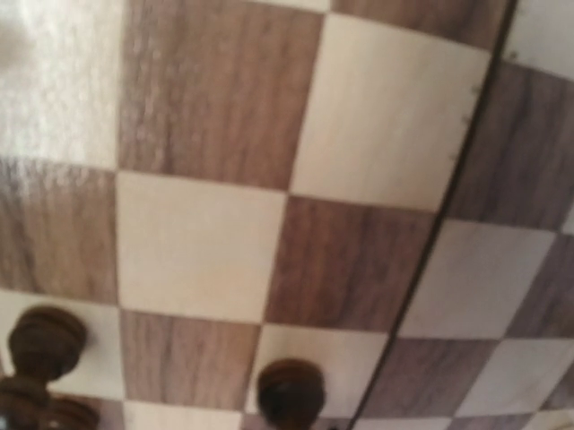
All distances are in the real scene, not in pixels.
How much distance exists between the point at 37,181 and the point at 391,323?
7.6 centimetres

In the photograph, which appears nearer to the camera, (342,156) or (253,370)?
(342,156)

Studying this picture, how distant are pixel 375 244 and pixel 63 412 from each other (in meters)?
0.09

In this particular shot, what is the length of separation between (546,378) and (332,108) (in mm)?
100

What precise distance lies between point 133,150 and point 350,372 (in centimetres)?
6.9

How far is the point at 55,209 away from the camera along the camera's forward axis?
0.08 m

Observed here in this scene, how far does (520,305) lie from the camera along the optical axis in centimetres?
9.7

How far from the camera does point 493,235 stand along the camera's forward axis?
0.09m

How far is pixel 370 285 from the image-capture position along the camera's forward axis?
9.0cm

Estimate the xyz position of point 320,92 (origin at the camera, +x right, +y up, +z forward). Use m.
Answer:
(0.006, 0.019, 0.070)

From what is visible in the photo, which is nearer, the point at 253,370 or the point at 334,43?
the point at 334,43

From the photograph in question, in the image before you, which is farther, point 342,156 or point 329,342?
point 329,342

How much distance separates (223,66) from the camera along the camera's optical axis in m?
0.07

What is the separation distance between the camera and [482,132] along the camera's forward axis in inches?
2.97

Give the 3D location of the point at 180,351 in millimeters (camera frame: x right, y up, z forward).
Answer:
(-22, -30, 96)

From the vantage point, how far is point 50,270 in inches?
3.30

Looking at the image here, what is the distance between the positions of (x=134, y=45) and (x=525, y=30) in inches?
2.45

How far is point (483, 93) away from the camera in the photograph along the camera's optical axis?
72 millimetres

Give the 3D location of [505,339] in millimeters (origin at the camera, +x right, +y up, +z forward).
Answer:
(54, -30, 103)

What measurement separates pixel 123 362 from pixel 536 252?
9.4 cm

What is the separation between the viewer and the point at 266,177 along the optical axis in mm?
77
